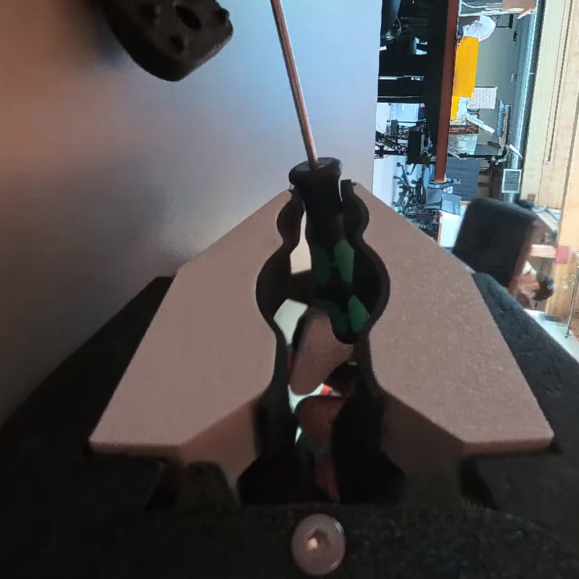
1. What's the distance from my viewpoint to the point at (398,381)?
0.07 metres
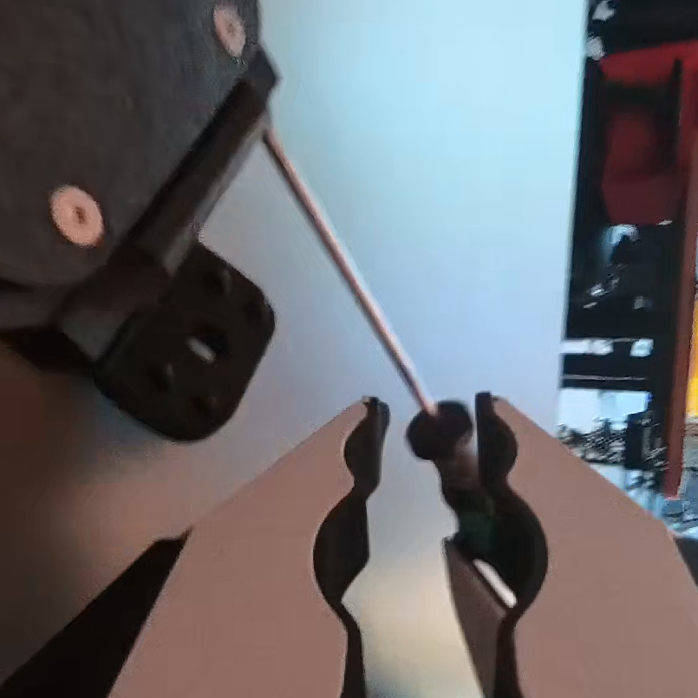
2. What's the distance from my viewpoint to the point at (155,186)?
0.09 metres
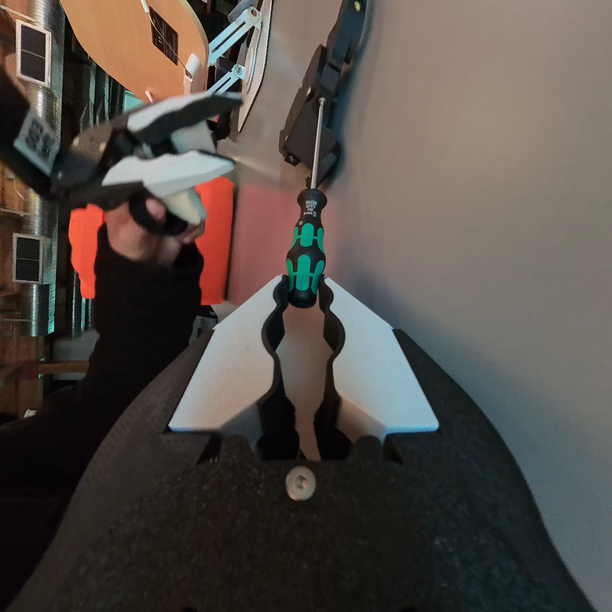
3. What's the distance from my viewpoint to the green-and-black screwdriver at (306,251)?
0.13 metres
